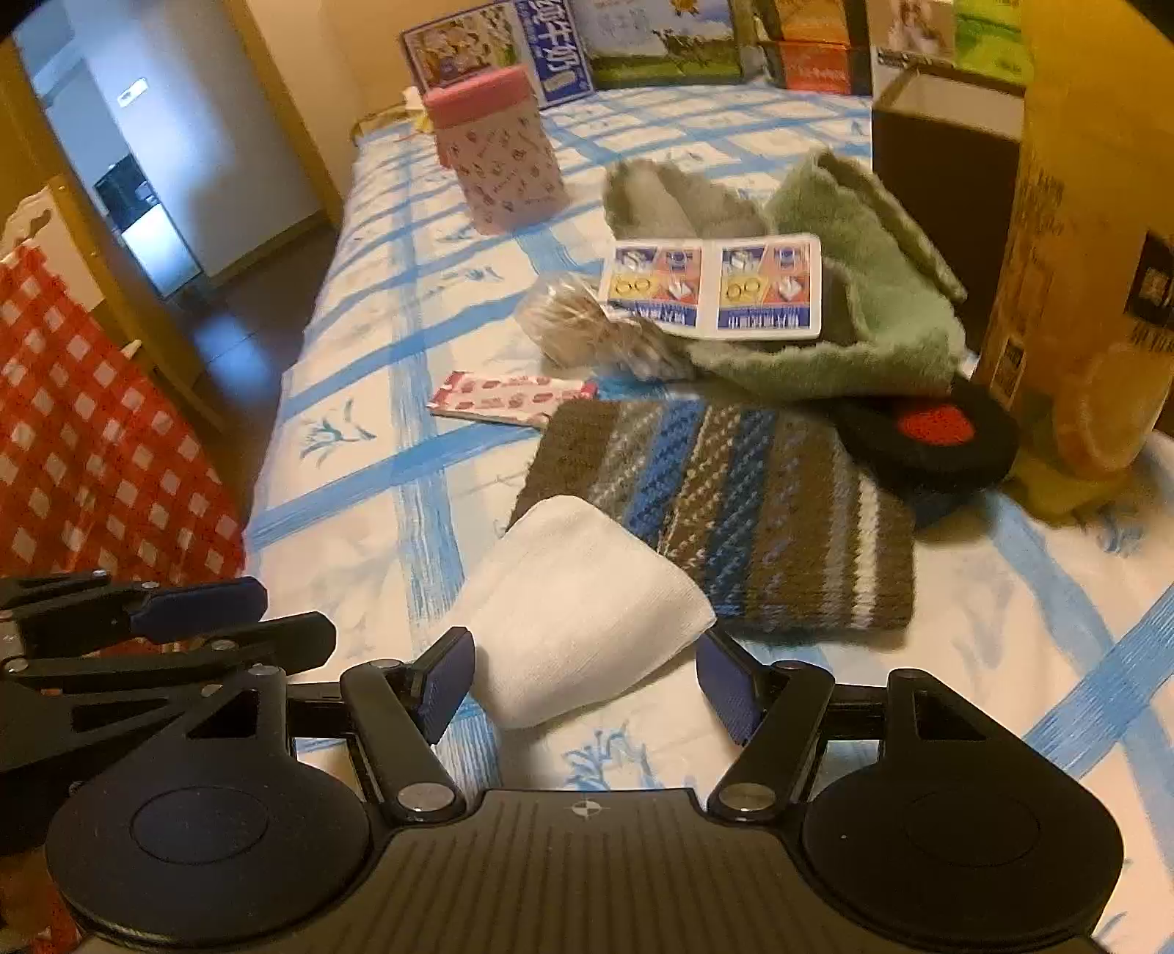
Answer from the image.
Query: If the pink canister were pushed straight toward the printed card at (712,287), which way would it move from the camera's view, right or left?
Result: right
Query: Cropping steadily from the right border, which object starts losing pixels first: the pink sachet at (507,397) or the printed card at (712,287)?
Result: the printed card
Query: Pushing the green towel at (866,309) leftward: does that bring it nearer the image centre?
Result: yes
